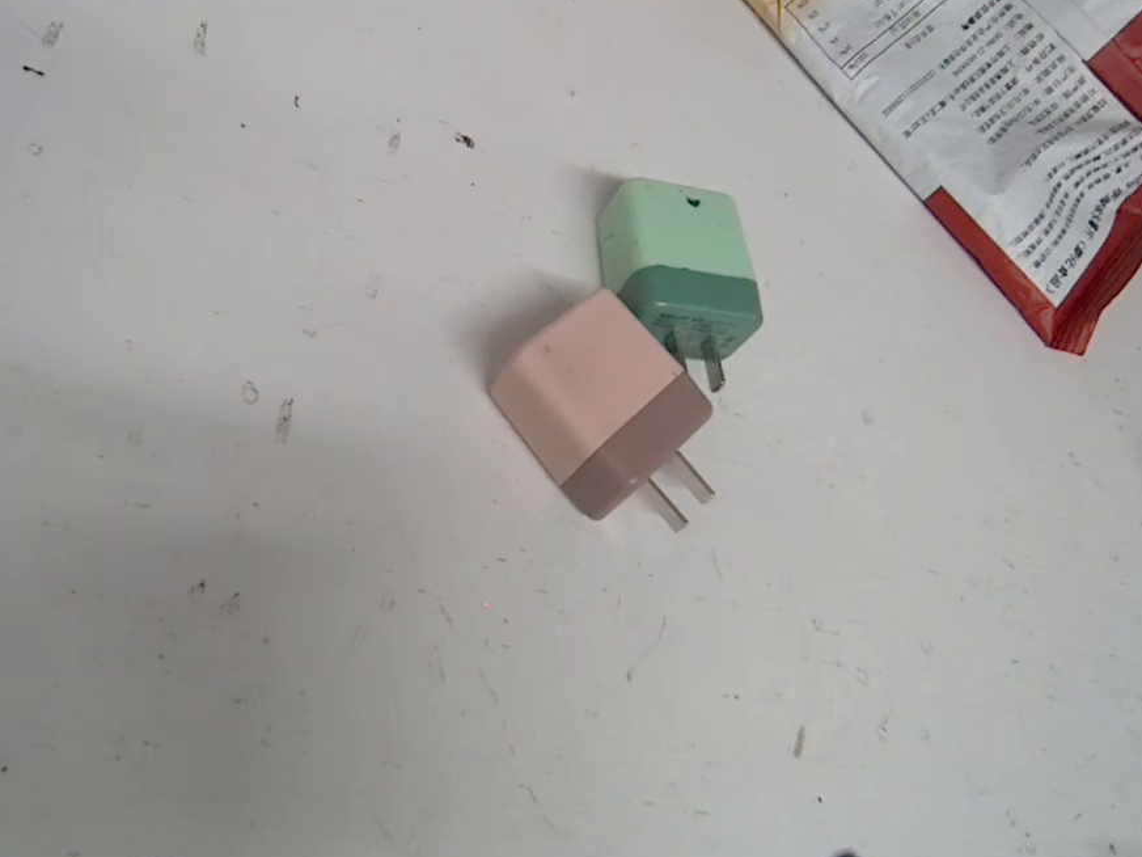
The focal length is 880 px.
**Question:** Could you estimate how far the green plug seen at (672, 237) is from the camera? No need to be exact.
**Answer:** 26 centimeters

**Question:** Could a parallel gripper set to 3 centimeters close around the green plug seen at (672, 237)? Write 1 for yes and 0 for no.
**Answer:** 0

